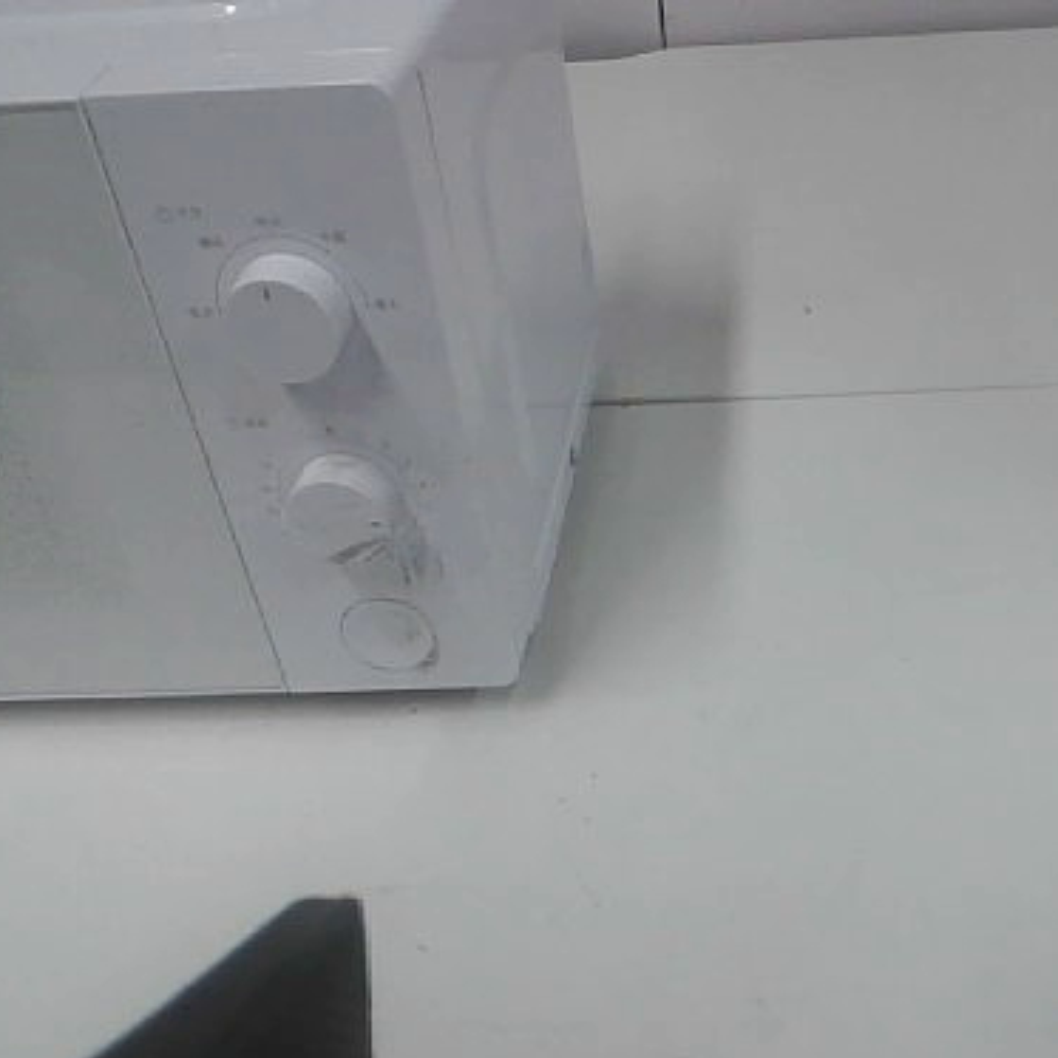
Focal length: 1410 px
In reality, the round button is 3.6 cm wide.
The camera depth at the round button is 54.2 cm.
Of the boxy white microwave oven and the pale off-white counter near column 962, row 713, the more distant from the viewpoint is the pale off-white counter.
